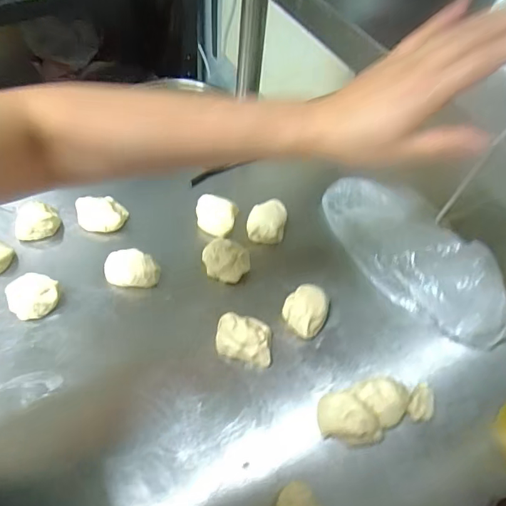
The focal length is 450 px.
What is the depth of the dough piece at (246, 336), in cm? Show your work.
Endpoints: (214, 339), (271, 339)
True size ≈ 7.0 cm
Size in the image = 271 - 214 = 57 px
Distance = focal length * true size / size in the image = 450 * 7.0 / 57 = 55.3 cm
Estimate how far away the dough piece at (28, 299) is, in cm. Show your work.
Endpoints: (5, 296), (60, 296)
True size ≈ 7.2 cm
Size in the image = 60 - 5 = 55 px
Distance = focal length * true size / size in the image = 450 * 7.2 / 55 = 58.9 cm
